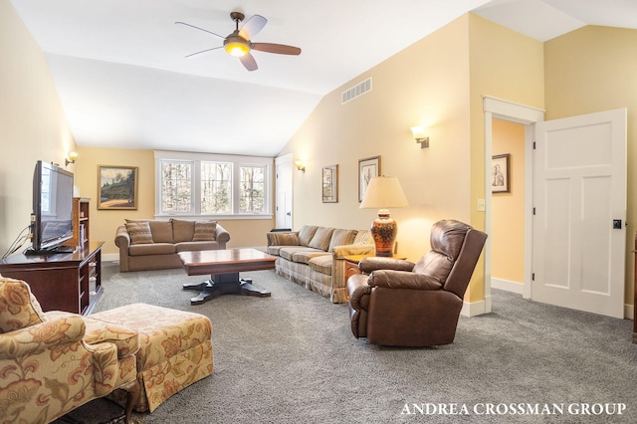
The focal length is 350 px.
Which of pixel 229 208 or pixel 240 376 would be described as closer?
pixel 240 376

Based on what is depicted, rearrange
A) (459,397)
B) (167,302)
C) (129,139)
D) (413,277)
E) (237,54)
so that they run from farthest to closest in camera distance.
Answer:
(129,139) > (167,302) > (237,54) > (413,277) > (459,397)

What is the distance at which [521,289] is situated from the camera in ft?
14.4

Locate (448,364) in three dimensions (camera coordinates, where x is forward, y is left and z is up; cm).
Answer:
(236, -88, -103)

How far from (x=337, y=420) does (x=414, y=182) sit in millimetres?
2947

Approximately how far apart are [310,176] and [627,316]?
4870 mm

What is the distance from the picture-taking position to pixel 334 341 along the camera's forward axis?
2775 mm

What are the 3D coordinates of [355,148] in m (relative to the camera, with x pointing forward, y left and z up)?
(5.25, -0.56, 0.95)

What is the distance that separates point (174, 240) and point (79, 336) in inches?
210

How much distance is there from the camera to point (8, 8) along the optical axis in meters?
3.32

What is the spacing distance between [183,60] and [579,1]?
4506 mm

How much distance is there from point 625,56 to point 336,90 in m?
3.61

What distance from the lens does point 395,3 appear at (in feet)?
10.9

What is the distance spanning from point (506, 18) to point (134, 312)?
4.26m

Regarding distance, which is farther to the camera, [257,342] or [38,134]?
[38,134]

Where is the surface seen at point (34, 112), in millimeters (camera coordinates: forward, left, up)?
(4137, 3370, 1174)

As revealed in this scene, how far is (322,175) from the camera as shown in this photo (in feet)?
20.2

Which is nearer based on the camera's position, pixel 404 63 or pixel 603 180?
pixel 603 180

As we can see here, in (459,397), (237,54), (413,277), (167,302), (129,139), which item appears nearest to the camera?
(459,397)

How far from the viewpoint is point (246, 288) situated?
4215mm

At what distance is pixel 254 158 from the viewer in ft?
27.4

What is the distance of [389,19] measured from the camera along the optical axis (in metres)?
3.62

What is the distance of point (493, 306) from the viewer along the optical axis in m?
3.82
